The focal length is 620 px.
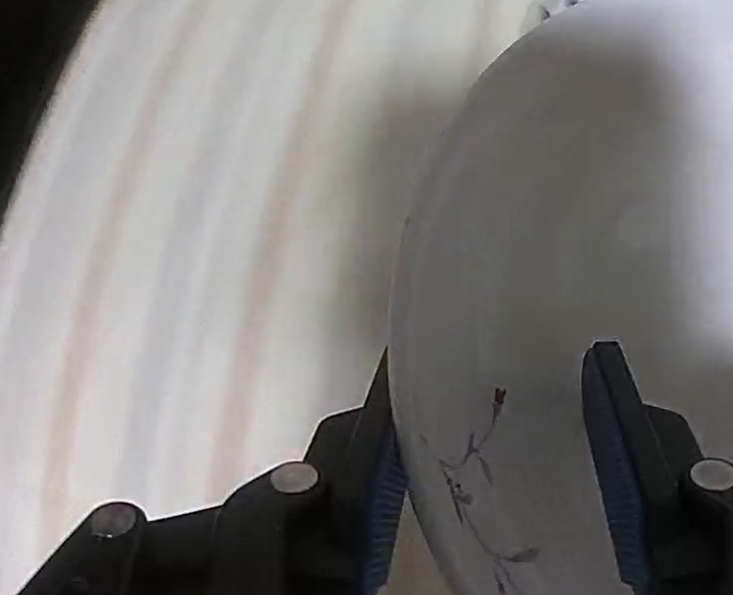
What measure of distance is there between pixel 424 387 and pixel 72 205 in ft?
1.00

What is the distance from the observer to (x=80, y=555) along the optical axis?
6.9 centimetres

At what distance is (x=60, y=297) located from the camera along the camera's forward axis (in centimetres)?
32.2

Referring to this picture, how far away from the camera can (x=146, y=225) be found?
330mm

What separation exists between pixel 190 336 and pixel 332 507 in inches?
9.91

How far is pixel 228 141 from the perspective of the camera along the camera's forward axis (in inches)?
13.36

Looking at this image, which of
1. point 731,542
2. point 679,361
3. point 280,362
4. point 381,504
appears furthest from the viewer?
point 280,362

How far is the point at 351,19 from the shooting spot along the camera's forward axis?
355mm

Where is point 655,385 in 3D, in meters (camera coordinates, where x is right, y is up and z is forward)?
(0.075, -0.025, 0.149)

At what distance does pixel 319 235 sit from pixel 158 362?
11.2cm

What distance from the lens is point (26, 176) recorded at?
33.7 cm

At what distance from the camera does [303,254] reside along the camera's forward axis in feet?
1.06

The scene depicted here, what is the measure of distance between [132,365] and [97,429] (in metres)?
0.04

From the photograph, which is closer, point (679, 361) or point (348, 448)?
point (348, 448)

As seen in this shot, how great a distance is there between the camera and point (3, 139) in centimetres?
34.0

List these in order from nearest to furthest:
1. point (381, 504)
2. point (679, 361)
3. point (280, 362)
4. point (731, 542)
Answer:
1. point (731, 542)
2. point (381, 504)
3. point (679, 361)
4. point (280, 362)

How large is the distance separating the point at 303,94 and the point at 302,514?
305 millimetres

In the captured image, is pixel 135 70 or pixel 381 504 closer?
pixel 381 504

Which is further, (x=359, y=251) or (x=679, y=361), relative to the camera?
(x=359, y=251)

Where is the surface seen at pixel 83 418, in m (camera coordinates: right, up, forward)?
(-0.156, -0.070, 0.307)

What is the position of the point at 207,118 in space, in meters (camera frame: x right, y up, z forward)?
(-0.097, 0.100, 0.343)

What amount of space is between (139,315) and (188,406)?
5.6cm

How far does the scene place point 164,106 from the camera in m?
0.34
